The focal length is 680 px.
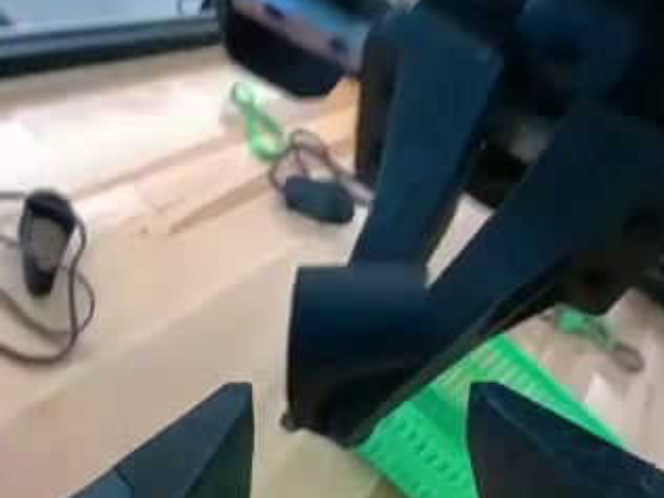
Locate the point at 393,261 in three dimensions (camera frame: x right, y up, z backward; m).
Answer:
(0.011, -0.003, -0.129)

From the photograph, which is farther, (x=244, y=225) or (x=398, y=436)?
(x=244, y=225)

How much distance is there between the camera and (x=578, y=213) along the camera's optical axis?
12.7 cm

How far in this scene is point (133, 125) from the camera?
0.443 metres

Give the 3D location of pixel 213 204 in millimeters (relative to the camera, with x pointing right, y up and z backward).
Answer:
(-76, 28, -434)

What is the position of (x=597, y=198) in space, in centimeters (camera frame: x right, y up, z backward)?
(4.8, 0.9, -12.6)

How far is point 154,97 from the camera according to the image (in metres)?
0.478

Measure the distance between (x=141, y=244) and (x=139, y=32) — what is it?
0.199m

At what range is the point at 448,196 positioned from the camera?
13.7cm

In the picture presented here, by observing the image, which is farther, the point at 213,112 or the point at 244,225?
the point at 213,112

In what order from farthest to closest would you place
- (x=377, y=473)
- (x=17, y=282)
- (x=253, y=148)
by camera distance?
(x=253, y=148) > (x=377, y=473) > (x=17, y=282)

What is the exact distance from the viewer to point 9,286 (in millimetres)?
311

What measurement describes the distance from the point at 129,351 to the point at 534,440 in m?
0.272

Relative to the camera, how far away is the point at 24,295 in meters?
0.313

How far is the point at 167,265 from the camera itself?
1.234ft

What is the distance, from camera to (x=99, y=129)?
16.70 inches

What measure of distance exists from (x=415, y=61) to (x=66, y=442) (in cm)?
22.1

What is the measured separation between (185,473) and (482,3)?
0.113 meters

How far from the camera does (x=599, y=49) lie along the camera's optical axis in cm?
13.2

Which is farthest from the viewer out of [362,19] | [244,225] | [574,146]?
[244,225]

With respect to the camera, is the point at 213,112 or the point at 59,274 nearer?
the point at 59,274
